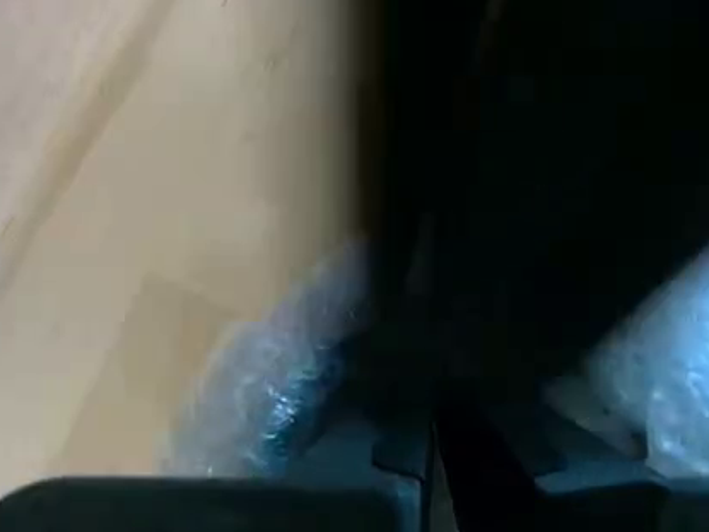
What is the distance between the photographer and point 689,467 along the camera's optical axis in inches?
5.25

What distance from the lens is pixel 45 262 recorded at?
13.8cm

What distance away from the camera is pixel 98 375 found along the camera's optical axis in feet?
0.455

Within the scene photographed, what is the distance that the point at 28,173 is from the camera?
0.451 feet

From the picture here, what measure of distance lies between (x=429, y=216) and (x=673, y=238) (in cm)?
6.4

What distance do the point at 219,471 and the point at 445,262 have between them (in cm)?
7.7

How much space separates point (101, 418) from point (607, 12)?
163mm

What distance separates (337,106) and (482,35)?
0.042 metres

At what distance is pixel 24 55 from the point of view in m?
0.137

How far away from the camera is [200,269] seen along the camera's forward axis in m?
0.139

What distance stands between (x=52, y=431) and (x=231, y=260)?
2.35 inches

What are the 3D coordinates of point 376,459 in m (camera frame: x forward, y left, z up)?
(0.061, -0.003, -0.021)

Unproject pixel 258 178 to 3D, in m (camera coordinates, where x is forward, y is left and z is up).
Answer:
(0.139, 0.023, 0.021)

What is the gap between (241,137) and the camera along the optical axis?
138 millimetres

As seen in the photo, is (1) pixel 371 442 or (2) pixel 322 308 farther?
(2) pixel 322 308

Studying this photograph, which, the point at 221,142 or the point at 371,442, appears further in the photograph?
the point at 221,142

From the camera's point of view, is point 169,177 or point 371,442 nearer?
point 371,442

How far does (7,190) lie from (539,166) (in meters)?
0.129

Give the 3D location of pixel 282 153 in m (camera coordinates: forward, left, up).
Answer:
(0.139, 0.017, 0.028)

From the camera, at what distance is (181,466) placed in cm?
14.0

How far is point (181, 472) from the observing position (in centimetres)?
14.0
